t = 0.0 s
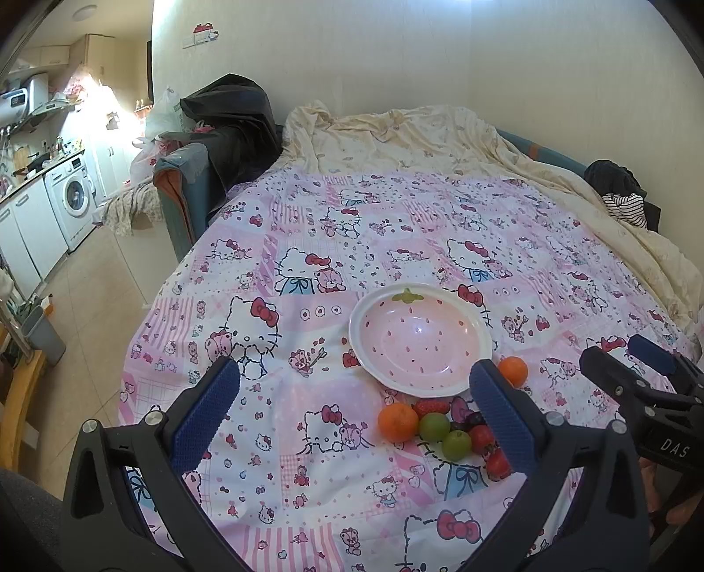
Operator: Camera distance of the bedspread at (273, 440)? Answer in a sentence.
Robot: By my estimate, the bedspread at (273, 440) is 0.233 meters from the camera.
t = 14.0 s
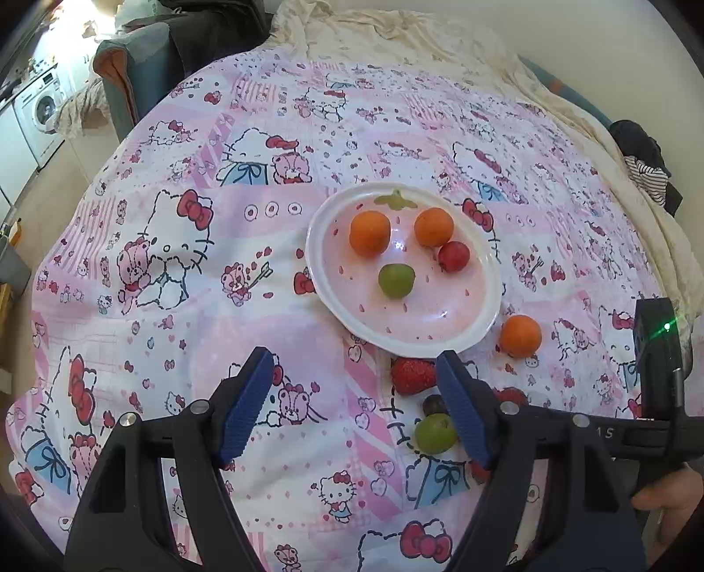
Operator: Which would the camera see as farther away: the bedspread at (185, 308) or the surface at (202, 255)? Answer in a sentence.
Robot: Measured from the camera, the farther of the bedspread at (185, 308) and the surface at (202, 255) is the surface at (202, 255).
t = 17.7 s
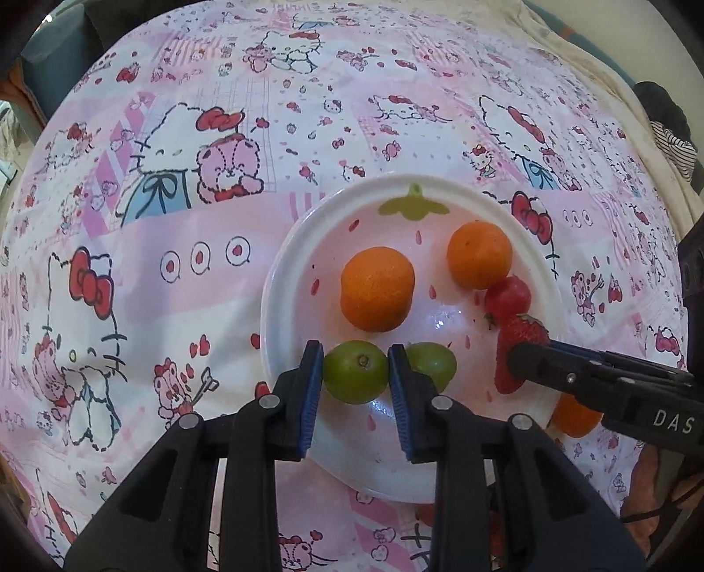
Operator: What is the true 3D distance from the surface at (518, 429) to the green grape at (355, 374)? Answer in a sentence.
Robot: The green grape at (355, 374) lies at a distance from the surface at (518, 429) of about 0.066 meters.
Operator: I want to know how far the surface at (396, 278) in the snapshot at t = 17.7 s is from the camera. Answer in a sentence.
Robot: The camera sees the surface at (396, 278) in the snapshot at t = 17.7 s at a depth of 0.127 meters.
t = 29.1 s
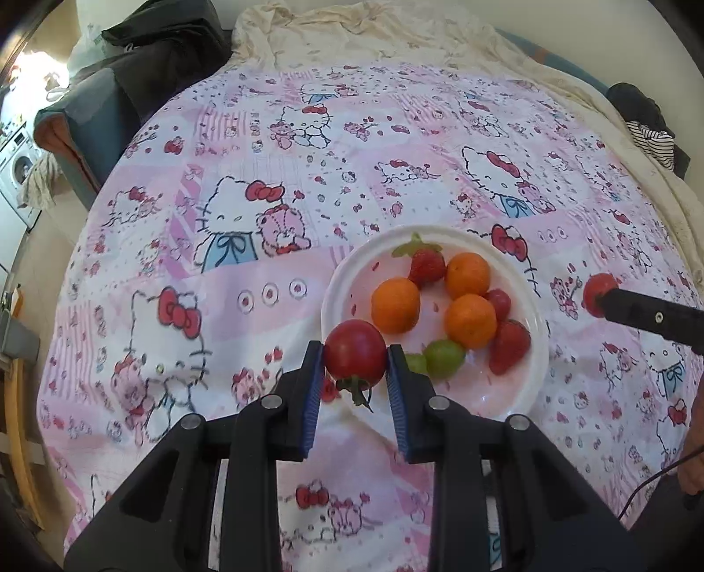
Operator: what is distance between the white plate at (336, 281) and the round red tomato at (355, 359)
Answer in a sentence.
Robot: The distance separating the white plate at (336, 281) and the round red tomato at (355, 359) is roughly 0.108 meters.
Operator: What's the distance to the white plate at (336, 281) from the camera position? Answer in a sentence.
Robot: The estimated depth of the white plate at (336, 281) from the camera is 0.209 meters.
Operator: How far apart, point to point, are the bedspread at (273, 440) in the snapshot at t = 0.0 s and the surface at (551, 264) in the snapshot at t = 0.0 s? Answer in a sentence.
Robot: The bedspread at (273, 440) in the snapshot at t = 0.0 s and the surface at (551, 264) in the snapshot at t = 0.0 s are 0.612 meters apart.
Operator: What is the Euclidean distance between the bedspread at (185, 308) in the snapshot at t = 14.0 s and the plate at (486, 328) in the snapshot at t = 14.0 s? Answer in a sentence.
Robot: The vector from the bedspread at (185, 308) in the snapshot at t = 14.0 s to the plate at (486, 328) in the snapshot at t = 14.0 s has a length of 0.257 meters.
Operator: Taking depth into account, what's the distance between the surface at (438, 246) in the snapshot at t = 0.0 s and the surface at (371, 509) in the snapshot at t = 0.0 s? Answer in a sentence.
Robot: In the real scene, the surface at (438, 246) in the snapshot at t = 0.0 s and the surface at (371, 509) in the snapshot at t = 0.0 s are separated by 0.481 meters, point to point.
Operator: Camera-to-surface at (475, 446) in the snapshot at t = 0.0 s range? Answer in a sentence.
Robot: The surface at (475, 446) in the snapshot at t = 0.0 s sits 0.218 meters from the camera.
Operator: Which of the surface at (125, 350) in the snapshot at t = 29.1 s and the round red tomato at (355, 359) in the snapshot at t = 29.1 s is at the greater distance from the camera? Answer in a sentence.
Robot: Of the surface at (125, 350) in the snapshot at t = 29.1 s and the round red tomato at (355, 359) in the snapshot at t = 29.1 s, the more distant from the viewpoint is the surface at (125, 350) in the snapshot at t = 29.1 s.
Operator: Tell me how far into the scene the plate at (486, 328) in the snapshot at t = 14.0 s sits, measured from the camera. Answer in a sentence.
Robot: From the lens, the plate at (486, 328) in the snapshot at t = 14.0 s is about 0.221 meters away.
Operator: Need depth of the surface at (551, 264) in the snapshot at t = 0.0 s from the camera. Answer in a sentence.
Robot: The camera's distance to the surface at (551, 264) in the snapshot at t = 0.0 s comes out to 0.486 meters.
